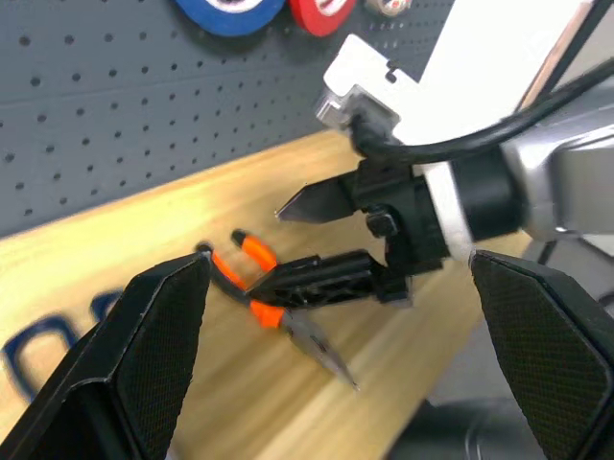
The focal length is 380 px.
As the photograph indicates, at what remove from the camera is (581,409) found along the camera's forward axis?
0.062 metres

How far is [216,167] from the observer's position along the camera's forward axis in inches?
16.91

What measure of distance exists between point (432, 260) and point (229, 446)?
0.160 m

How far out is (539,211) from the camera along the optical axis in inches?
5.97

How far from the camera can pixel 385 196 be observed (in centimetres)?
17.4

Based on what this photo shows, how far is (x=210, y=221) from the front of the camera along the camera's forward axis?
0.343m

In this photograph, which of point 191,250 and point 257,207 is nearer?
point 191,250

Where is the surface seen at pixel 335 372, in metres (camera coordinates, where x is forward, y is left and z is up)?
(0.260, -0.020, -0.098)

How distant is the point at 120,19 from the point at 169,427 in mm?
287

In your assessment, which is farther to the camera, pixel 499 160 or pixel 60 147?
pixel 60 147

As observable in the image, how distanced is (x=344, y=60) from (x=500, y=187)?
0.084 metres

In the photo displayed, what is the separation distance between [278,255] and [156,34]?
0.202 meters

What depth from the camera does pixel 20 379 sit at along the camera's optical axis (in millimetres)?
219

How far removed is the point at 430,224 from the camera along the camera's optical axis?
16.8cm

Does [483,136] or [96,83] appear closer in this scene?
[483,136]

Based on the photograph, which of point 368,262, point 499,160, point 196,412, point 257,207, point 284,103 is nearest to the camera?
point 499,160

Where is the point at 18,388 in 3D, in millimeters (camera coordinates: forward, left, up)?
(215, 166, -92)

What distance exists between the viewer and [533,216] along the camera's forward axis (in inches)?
6.03

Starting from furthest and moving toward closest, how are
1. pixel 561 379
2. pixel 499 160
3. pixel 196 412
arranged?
pixel 196 412
pixel 499 160
pixel 561 379

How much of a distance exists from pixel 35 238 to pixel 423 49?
587 millimetres

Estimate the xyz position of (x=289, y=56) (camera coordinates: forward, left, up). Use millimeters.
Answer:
(406, 18, 189)

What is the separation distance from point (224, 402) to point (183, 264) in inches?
7.16

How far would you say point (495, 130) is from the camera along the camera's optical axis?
0.426ft
